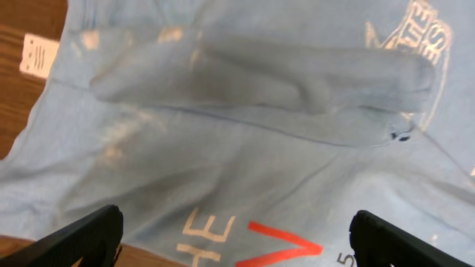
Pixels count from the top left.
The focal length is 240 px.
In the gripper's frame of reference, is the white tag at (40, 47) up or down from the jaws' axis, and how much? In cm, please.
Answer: Looks like 5.3cm up.
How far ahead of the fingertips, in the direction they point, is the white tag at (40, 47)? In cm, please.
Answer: 10.3cm more.
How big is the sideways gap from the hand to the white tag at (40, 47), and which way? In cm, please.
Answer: It comes to 13.7cm left.
